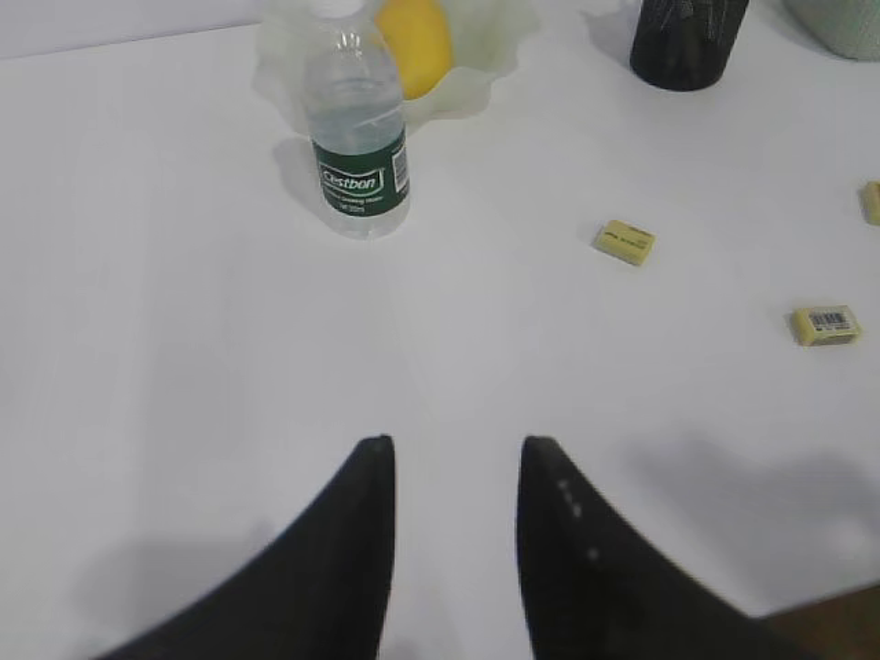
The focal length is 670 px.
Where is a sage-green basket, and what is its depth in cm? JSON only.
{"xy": [844, 26], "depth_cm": 55.6}
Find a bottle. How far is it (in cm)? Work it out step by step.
Pixel: (352, 96)
Edge pixels: (308, 123), (402, 112)
Apparent size = sqrt((402 - 308)**2 + (123 - 112)**2) = 95 px
Physical size ~ 5.6 cm
Depth = focal length * physical size / apparent size = 670 * 5.6 / 95 = 39.5 cm
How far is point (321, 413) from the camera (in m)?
0.387
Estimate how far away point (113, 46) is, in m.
0.609
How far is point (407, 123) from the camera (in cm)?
52.9
